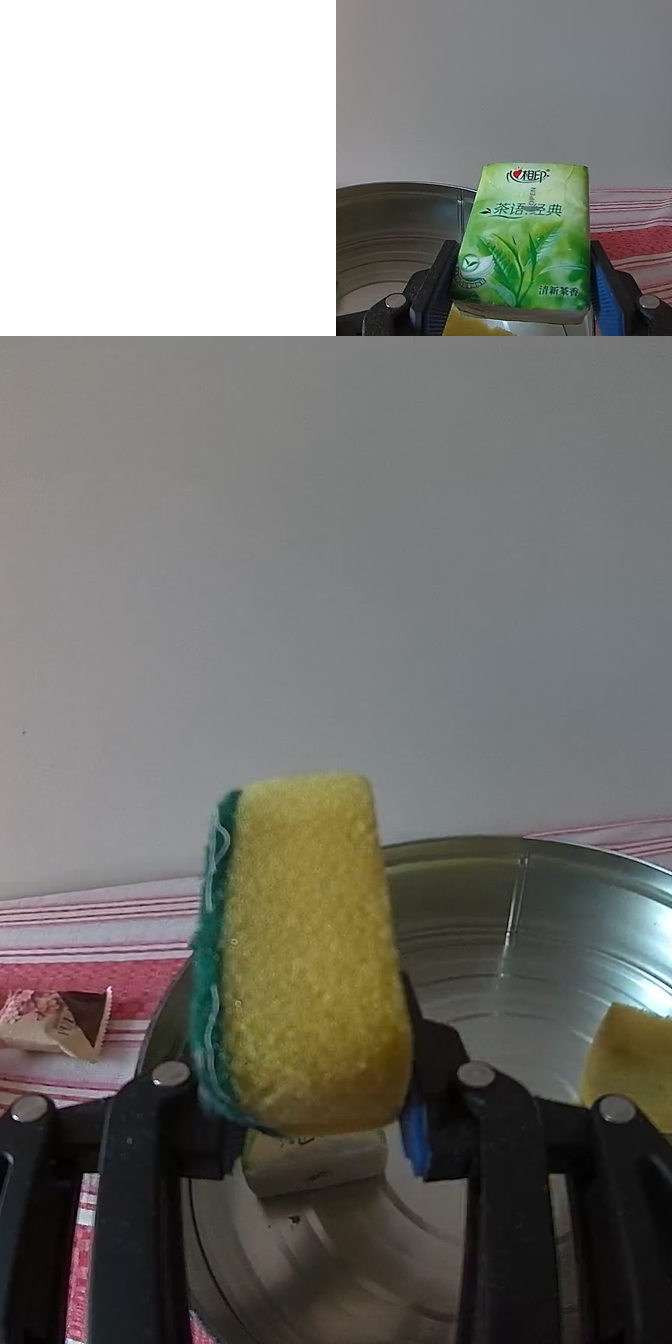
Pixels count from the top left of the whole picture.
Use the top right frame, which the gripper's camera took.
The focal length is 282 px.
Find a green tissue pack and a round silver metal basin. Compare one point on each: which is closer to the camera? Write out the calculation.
Green tissue pack: at (526, 238), depth ≈ 10.7 cm
Round silver metal basin: at (371, 225), depth ≈ 24.3 cm
Compare the depths: 10.7 < 24.3
Closer: green tissue pack
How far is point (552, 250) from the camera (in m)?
0.10
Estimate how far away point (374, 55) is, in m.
0.30
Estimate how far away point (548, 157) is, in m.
0.39
